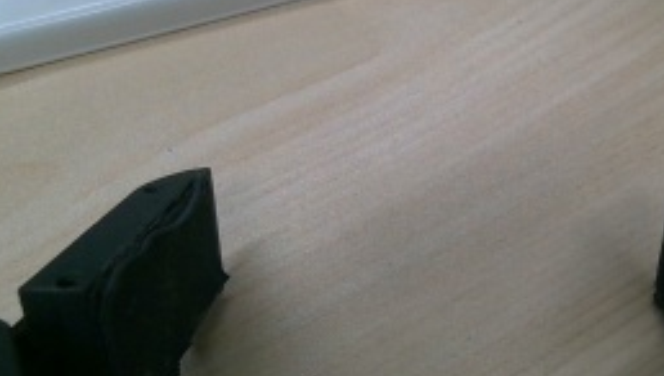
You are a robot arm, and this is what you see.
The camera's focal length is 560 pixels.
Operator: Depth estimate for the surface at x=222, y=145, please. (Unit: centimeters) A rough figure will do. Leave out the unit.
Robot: 12
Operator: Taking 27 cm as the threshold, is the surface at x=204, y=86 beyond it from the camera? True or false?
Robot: False
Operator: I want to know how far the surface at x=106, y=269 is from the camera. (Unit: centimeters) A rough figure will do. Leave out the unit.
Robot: 7
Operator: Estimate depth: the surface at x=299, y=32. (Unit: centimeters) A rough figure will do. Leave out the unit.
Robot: 13
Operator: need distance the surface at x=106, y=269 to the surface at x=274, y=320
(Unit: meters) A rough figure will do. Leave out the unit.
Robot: 0.04
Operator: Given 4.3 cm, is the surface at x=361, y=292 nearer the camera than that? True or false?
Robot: False
